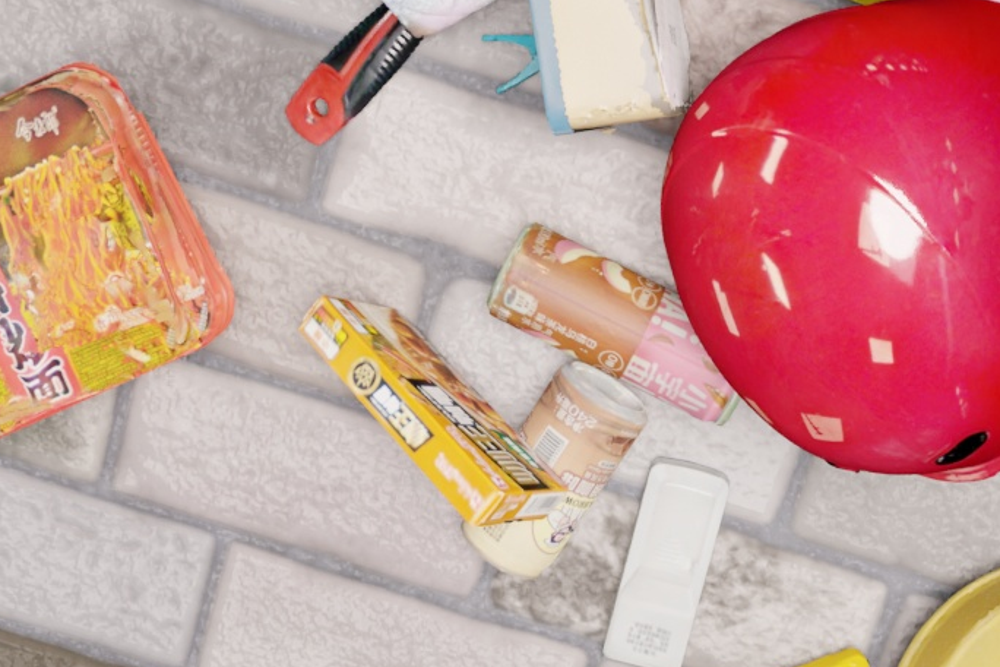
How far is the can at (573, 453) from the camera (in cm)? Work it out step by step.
Endpoints: (615, 377), (493, 566)
True span ≈ 12.7 cm
Span in pixels = √((615 − 493)² + (566 − 377)²) = 225 px
Focal length ≈ 1340 px
Depth = focal length × true span / span in pixels = 1340 × 12.7 / 225 = 75.6 cm
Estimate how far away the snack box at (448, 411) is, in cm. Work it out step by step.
Endpoints: (329, 295), (528, 519)
True span ≈ 16.0 cm
Span in pixels = √((528 − 329)² + (519 − 295)²) = 300 px
Depth = focal length × true span / span in pixels = 1340 × 16.0 / 300 = 71.5 cm
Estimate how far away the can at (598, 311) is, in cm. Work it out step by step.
Endpoints: (496, 276), (737, 396)
True span ≈ 14.9 cm
Span in pixels = √((737 − 496)² + (396 − 276)²) = 269 px
Depth = focal length × true span / span in pixels = 1340 × 14.9 / 269 = 74.2 cm
